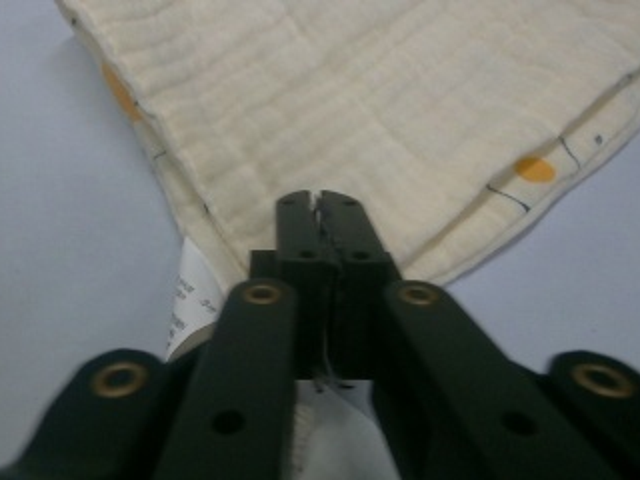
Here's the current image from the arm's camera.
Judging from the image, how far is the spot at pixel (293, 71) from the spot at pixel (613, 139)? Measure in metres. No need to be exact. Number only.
0.11

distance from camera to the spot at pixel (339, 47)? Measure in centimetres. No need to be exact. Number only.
15

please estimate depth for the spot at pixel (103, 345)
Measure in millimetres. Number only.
103

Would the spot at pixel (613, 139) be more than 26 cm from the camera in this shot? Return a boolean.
False

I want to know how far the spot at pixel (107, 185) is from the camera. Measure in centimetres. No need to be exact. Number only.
12

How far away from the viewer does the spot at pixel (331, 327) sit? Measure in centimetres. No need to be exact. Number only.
8

